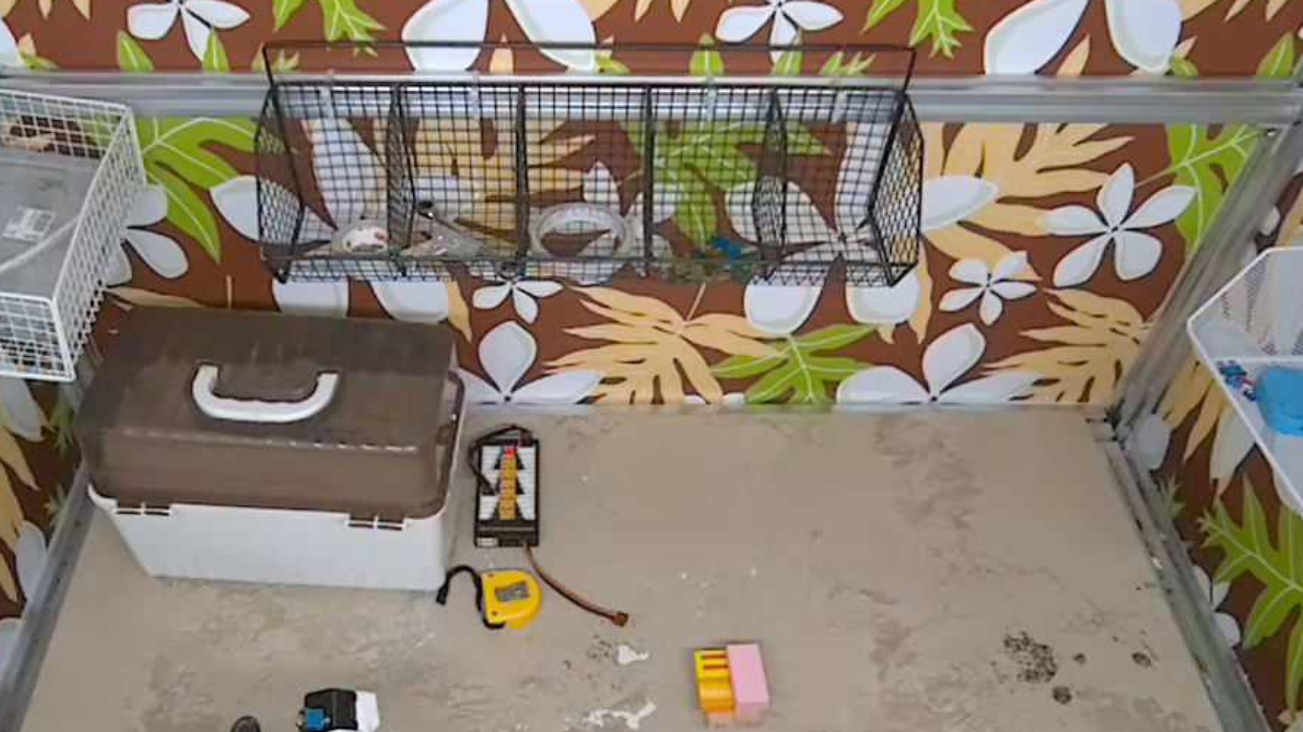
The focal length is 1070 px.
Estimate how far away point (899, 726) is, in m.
0.984
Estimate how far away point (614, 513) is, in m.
1.142
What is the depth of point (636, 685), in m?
1.010
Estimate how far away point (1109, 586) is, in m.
1.081
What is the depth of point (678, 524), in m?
1.129
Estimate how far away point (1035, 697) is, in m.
1.006
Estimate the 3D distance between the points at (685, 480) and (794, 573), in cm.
15.8
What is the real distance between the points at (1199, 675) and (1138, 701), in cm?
9.1
